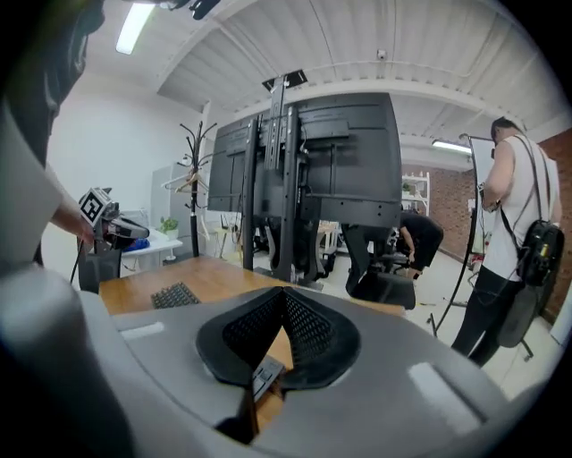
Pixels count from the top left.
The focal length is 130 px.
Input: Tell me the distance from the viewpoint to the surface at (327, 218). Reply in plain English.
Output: The camera sees the surface at (327, 218) at a depth of 54.4 cm.
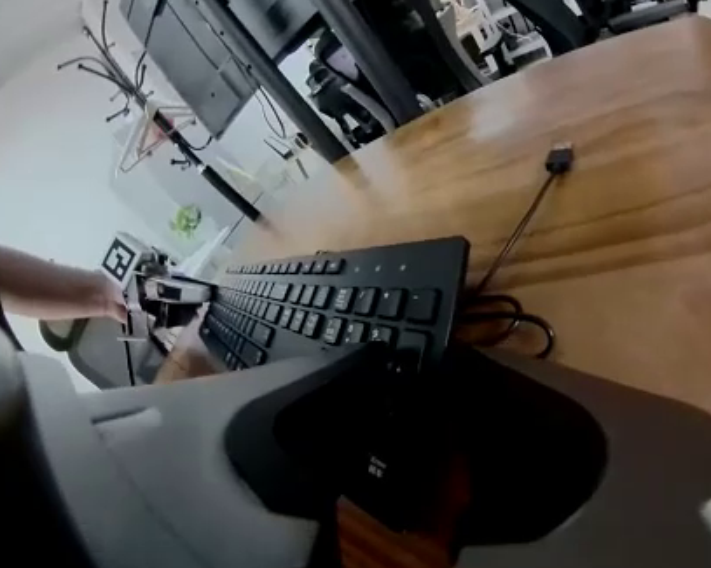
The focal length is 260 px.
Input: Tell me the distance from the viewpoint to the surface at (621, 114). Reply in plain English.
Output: The camera sees the surface at (621, 114) at a depth of 10.0 cm.
